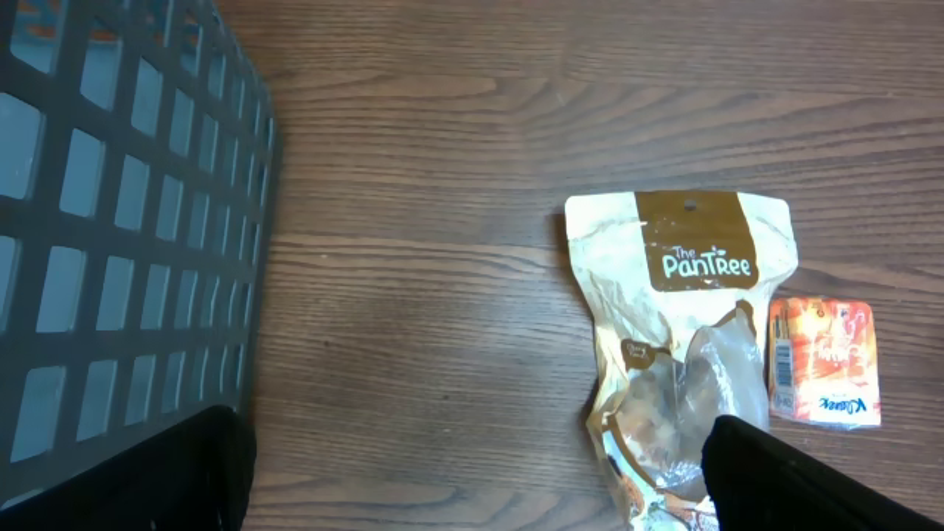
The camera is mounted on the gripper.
(1) What is the vector from the point where the gripper's fingertips close together to the Pantree pouch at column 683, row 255? Camera axes: x forward, y left, z up. Unit: inches.
Solution: (7.3, -4.9, 1.6)
(2) Using camera axes x forward, y left, z up, what displacement in inches would take the gripper's fingertips to the orange packet?
Solution: (7.7, -8.4, -0.6)
